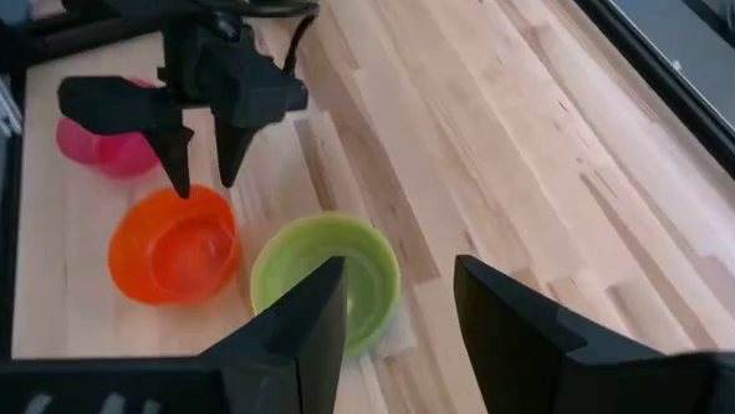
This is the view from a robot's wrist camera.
lens-to-spot at [542, 88] distance:
18.8 inches
lens-to-spot at [129, 270] distance:
14.8 inches
lens-to-spot at [245, 307] distance:
15.1 inches
lens-to-spot at [728, 271] distance:
14.6 inches
lens-to-spot at [60, 265] distance:
16.2 inches
lens-to-spot at [496, 204] distance:
16.4 inches
depth to the spot at [407, 233]:
16.0 inches
